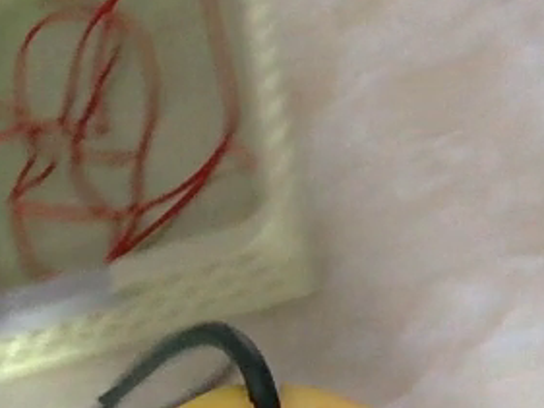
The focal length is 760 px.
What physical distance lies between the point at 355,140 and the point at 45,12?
0.243 metres

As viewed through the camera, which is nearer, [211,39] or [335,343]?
[335,343]

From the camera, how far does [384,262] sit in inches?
12.84

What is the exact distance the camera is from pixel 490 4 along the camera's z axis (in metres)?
0.369

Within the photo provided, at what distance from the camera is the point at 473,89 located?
1.150 feet

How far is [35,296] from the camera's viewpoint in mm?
274

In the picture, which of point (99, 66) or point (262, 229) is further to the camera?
point (99, 66)

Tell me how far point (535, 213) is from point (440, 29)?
4.36 inches

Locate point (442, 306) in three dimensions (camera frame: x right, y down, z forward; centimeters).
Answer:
(6.8, 4.0, 30.9)

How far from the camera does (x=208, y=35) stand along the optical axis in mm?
422

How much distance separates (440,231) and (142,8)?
0.236m

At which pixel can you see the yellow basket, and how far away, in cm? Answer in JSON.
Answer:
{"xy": [262, 57], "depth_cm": 29.3}

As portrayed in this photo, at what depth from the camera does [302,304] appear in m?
0.330

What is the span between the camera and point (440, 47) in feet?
1.208

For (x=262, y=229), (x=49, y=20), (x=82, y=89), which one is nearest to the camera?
(x=262, y=229)

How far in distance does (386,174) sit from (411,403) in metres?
0.101

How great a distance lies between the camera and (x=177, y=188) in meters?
0.379

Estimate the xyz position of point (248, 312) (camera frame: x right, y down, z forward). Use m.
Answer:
(-0.010, 0.047, 0.337)
